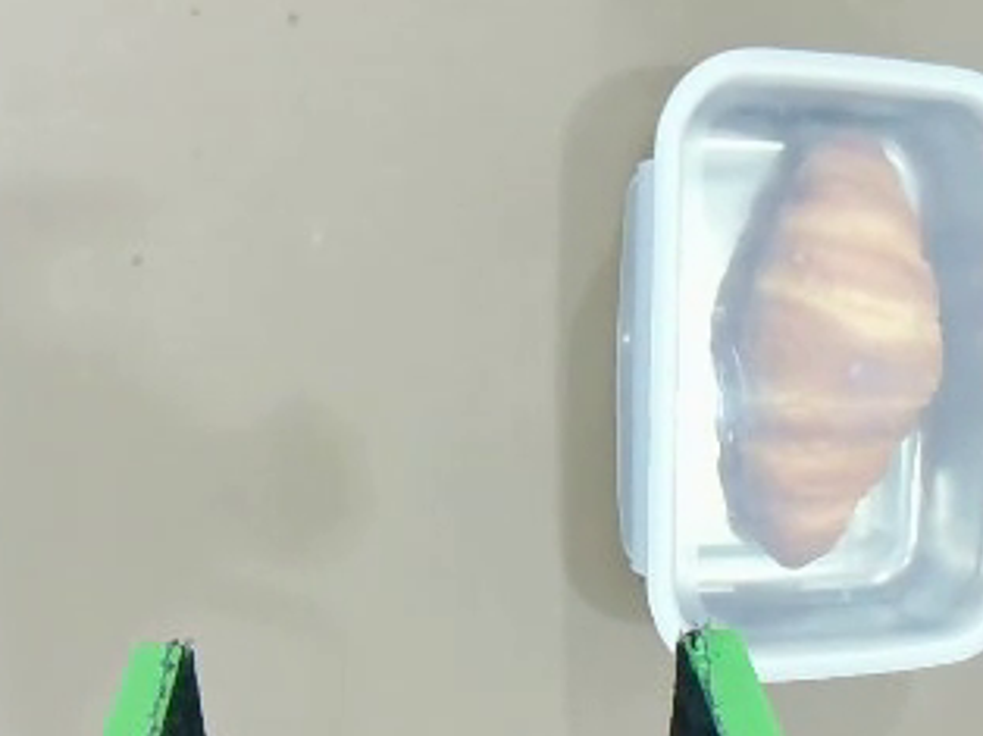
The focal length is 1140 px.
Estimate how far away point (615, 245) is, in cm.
38.0
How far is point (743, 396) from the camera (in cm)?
38.8
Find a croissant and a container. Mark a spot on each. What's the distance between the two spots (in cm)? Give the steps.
Croissant: at (828, 327), depth ~ 38.3 cm
Container: at (925, 577), depth ~ 39.5 cm
Difference in the image plane ~ 10.1 cm
Depth difference = 39.5 - 38.3 = 1.2 cm
Straight-line distance = sqrt(difference in the image plane**2 + depth difference**2) = sqrt(10.1**2 + 1.2**2) = 10.2 cm
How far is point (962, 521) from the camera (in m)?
0.384
